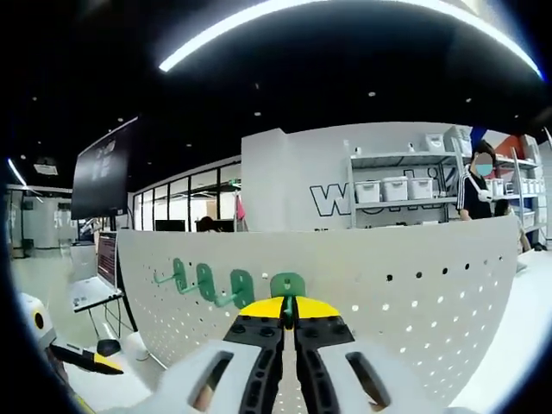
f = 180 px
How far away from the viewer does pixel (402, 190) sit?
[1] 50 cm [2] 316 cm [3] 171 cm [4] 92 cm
3

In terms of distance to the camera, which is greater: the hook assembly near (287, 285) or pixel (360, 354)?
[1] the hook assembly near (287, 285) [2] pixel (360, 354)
1

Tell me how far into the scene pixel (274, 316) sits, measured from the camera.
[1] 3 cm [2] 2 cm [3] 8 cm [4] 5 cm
3

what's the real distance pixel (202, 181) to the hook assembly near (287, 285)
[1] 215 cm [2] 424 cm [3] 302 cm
2

